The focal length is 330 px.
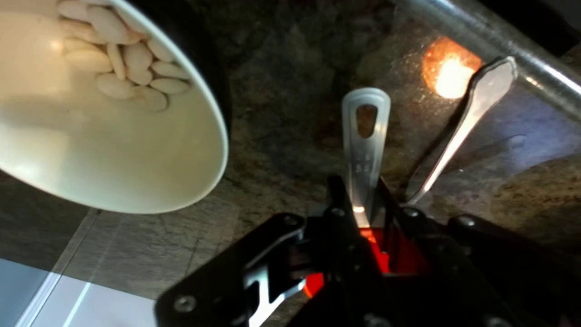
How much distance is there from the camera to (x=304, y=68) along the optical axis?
0.168m

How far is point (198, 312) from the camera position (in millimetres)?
80

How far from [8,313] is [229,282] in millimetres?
1513

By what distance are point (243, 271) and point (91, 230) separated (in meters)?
0.291

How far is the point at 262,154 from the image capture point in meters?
0.218

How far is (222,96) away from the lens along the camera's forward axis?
11.7 centimetres

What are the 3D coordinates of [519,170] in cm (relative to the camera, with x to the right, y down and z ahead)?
(13.8, 0.4, 20.3)

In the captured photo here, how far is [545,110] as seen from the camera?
0.561ft

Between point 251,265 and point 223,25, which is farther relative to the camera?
point 223,25

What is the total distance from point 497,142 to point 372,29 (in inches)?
4.02

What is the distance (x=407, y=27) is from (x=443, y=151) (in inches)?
3.00

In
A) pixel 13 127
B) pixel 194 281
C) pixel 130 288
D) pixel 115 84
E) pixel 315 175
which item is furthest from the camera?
pixel 130 288

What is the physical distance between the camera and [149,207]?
156 millimetres

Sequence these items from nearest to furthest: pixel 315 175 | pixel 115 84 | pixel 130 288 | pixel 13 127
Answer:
pixel 13 127 → pixel 115 84 → pixel 315 175 → pixel 130 288

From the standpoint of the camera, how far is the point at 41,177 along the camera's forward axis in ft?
0.487

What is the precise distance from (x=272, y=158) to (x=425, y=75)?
104 millimetres

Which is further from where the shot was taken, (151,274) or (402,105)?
(151,274)

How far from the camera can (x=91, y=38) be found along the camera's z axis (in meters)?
0.150

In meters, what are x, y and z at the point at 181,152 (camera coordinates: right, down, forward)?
(-0.053, -0.006, 0.160)

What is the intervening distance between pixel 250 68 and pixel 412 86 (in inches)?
3.28

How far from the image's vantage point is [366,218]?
0.166 meters

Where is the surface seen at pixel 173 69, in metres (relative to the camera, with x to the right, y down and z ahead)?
(-0.056, -0.044, 0.156)

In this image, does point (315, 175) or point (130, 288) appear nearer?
point (315, 175)
